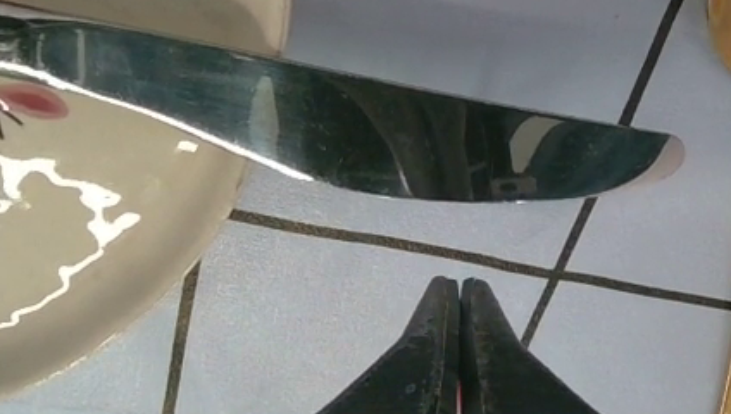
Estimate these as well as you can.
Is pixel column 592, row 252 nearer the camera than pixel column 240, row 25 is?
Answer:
nope
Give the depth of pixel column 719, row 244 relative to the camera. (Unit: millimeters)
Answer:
172
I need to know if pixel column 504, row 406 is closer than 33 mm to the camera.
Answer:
nope
